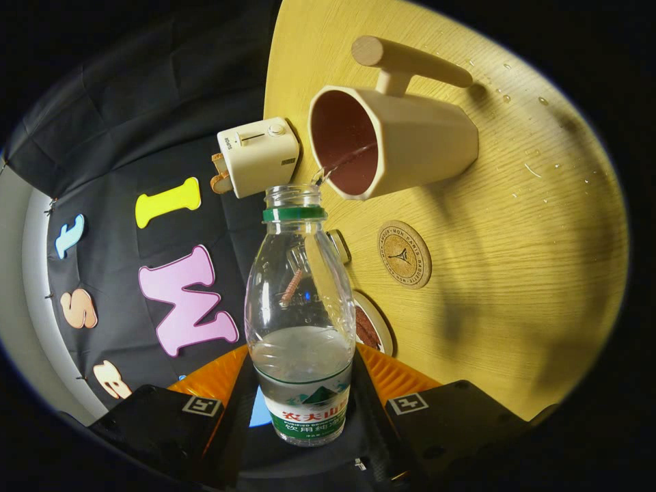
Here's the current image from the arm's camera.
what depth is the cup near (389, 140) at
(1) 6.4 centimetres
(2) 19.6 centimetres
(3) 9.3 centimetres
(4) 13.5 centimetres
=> (3) 9.3 centimetres
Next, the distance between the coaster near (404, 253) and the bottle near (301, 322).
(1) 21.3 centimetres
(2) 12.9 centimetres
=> (1) 21.3 centimetres
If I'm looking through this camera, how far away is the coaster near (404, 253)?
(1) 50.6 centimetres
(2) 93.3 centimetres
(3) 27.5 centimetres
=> (3) 27.5 centimetres
